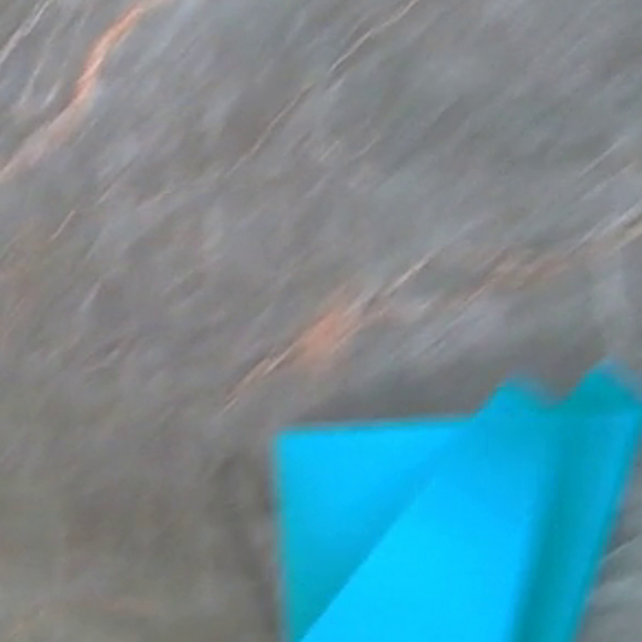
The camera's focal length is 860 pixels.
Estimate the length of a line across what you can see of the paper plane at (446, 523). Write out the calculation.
Physical size ≈ 7.0 cm
Edge pixels: (276, 465), (596, 575)
Apparent size = √((596 - 276)² + (575 - 465)²) = 338 px
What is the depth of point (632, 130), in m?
0.15
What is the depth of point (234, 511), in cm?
20.6
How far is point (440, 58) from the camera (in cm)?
17.3
